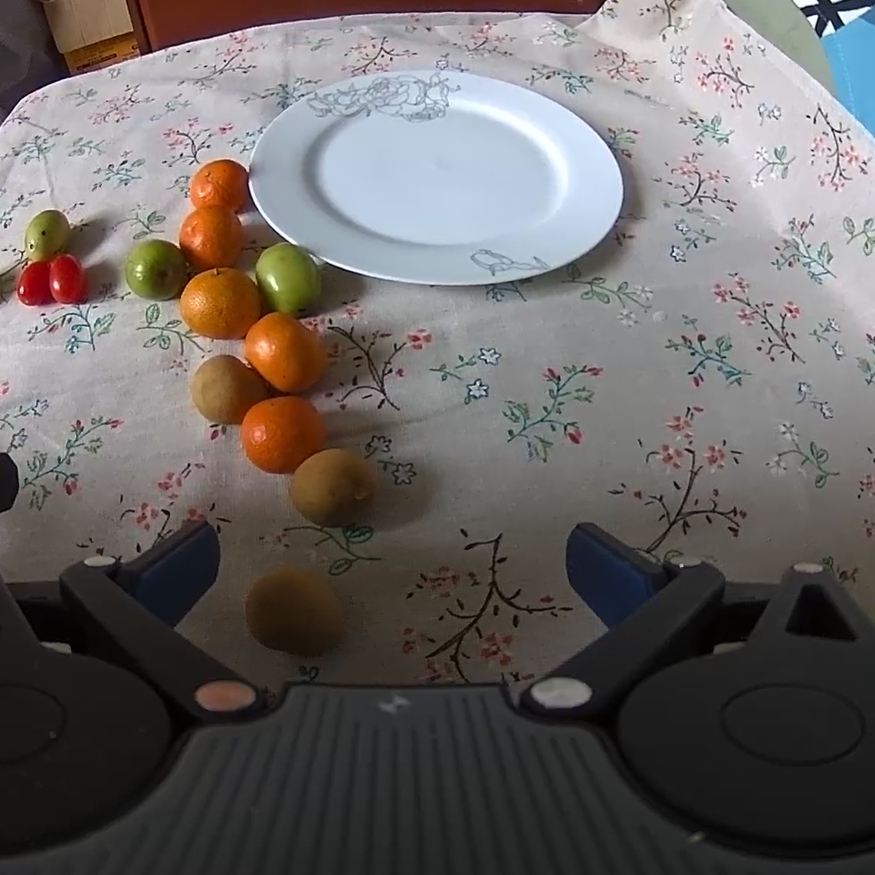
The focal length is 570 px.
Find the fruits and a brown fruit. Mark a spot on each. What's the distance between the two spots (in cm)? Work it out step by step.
Fruits: pixel (283, 351), depth ≈ 20.8 cm
Brown fruit: pixel (295, 607), depth ≈ 16.3 cm
Difference across the image ≈ 8.1 cm
Depth difference = 20.8 - 16.3 = 4.5 cm
Straight-line distance = sqrt(difference across the image^2 + depth difference^2) = sqrt(8.1^2 + 4.5^2) = 9.3 cm
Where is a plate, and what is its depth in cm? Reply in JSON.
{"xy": [584, 186], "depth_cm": 28.3}
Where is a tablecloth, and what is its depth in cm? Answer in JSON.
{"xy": [745, 416], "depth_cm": 21.5}
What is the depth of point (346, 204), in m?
0.283
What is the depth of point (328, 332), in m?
0.244
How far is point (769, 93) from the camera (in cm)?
27.2
